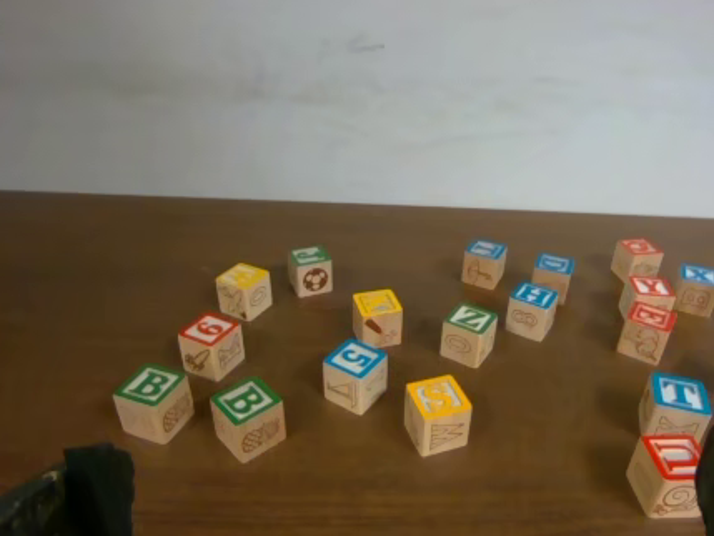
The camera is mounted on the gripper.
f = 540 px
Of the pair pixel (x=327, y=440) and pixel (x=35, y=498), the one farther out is pixel (x=327, y=440).
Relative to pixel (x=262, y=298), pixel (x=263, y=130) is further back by 6.5 in.
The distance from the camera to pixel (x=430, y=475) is 11.6 in.
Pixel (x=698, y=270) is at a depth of 16.9 in.
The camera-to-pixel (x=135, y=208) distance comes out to 24.2 in.
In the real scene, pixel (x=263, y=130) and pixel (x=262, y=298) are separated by 9.4 in, point to point.
